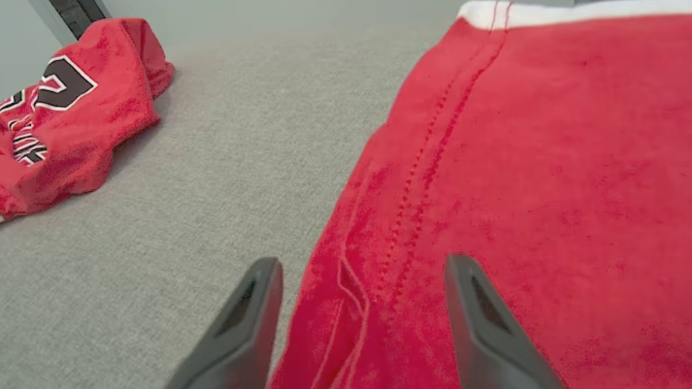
**Question:** Nearer to camera: point (15, 312), or point (10, 251)?
**Answer:** point (15, 312)

**Question:** How far does the camera sit from point (196, 28)?
**Answer:** 99.1 cm

**Question:** Is point (351, 140) nearer than 10 cm to the camera or not? Answer yes or no.
**Answer:** no

**Question:** Which one is deeper in the image, point (11, 197) or point (332, 184)?
**Answer:** point (11, 197)

**Question:** Is point (277, 141) less than 65 cm out from the lens? Answer yes or no.
**Answer:** yes

**Question:** Measure how far point (10, 251) and point (196, 28) are from each other.
**Answer:** 77.8 cm

